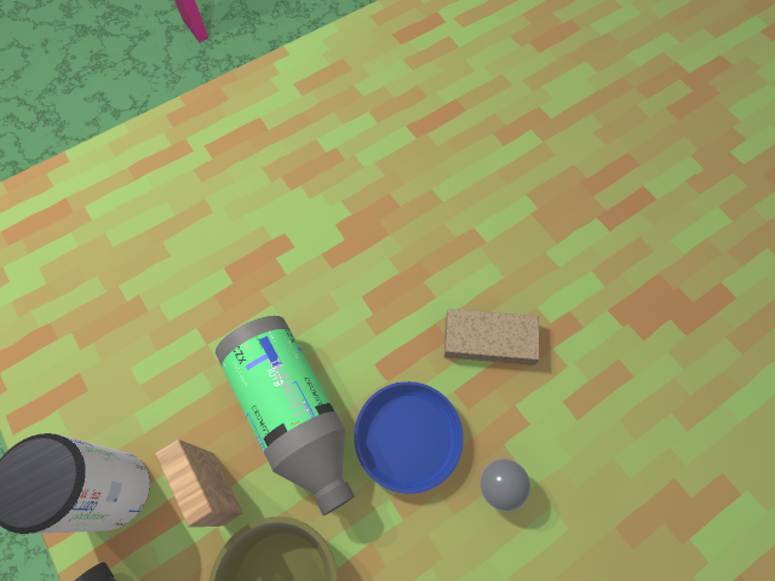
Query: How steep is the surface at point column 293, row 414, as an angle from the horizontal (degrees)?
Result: roughly 6 degrees
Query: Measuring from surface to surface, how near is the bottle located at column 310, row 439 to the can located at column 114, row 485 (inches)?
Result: roughly 4 inches
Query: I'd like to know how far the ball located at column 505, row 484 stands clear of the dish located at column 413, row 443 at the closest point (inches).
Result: roughly 1 inch
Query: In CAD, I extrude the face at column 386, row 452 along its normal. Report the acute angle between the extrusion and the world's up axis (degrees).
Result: roughly 0 degrees
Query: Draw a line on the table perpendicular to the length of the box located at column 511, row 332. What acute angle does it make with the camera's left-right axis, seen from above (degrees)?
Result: roughly 85 degrees
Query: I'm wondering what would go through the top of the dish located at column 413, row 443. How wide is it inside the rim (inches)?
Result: roughly 4 inches
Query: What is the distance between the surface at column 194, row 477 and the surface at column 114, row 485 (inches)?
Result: roughly 3 inches
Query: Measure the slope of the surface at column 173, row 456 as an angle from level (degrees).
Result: roughly 0 degrees
